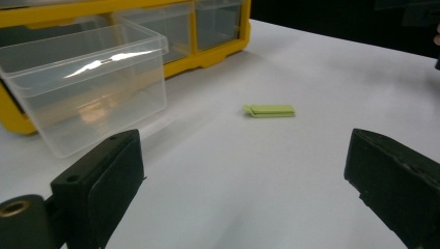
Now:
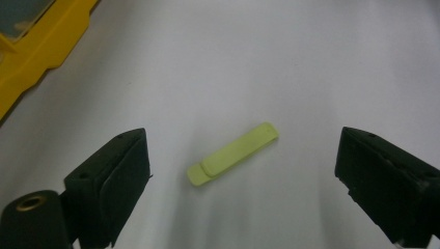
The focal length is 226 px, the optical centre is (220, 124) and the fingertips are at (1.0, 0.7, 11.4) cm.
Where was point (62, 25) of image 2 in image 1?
[214, 53]
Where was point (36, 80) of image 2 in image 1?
[194, 67]
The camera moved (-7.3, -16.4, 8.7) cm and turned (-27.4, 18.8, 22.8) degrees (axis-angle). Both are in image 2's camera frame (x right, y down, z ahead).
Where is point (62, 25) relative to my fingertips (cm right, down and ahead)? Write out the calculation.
In image 1: (214, 53)
Lens distortion: small
Without the rotation = (214, 53) rotated by (27.4, -18.8, -22.8) degrees = (50, -84)
Disparity in y = -84 - 25 = -109 px
Pixels from centre = -84 - 124 = -208 px
Depth = (focal length × move down - pixels from centre × move ahead) / disparity = (226 × (-16.4) - (-208) × 8.7) / (-109) = (-3706.4 - (-1809.6)) / (-109) = -1896.8 / (-109) = 17.4 cm
Right of the camera ≈ -12.3 cm
Down from the camera ≈ -7.7 cm
From the fingertips = (right, down, depth) - fingertips = (-12.3, -7.7, 17.4) - (1.0, 0.7, 11.4) = (-13.3, -8.4, 6.0) cm
Is that point where the fingertips would close? no
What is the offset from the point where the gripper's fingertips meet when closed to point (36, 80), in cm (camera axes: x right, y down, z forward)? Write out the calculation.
In image 1: (194, 67)
Lens distortion: small
Without the rotation = (194, 67) rotated by (27.4, -18.8, -22.8) degrees = (34, -51)
Disparity in y = -51 - 80 = -131 px
Pixels from centre = -51 - 124 = -175 px
Depth = (focal length × move down - pixels from centre × move ahead) / disparity = (226 × (-16.4) - (-175) × 8.7) / (-131) = (-3706.4 - (-1522.5)) / (-131) = -2183.9 / (-131) = 16.7 cm
Right of the camera = (x - centre x) × depth / focal length = (36 - 220) × 16.7 / 226 = -13.6 cm
Down from the camera = (y - centre y) × depth / focal length = (80 - 124) × 16.7 / 226 = -3.3 cm
From the fingertips = (right, down, depth) - fingertips = (-13.6, -3.3, 16.7) - (1.0, 0.7, 11.4) = (-14.6, -4.0, 5.3) cm
Is that point where the fingertips would close? no
